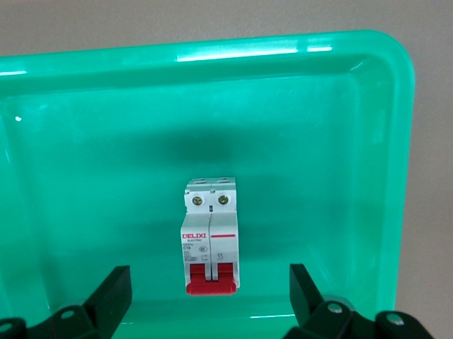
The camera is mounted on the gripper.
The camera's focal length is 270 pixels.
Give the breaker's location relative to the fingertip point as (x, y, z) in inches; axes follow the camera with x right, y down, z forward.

(0.0, -0.7, 0.4)

